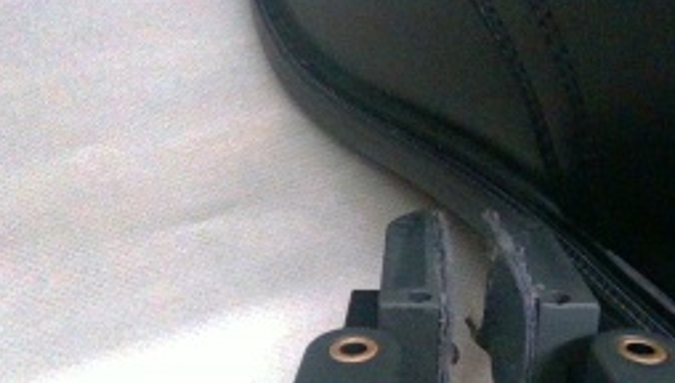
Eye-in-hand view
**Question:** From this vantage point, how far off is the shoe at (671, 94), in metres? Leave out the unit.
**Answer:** 0.068

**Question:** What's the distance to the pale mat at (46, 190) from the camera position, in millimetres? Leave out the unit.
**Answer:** 150

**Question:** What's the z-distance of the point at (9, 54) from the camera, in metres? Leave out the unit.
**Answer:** 0.181

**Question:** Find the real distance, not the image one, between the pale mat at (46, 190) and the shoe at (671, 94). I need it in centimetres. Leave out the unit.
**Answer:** 13.9

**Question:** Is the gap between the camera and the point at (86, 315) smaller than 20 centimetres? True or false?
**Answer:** true

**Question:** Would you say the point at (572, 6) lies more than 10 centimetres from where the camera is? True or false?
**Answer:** false

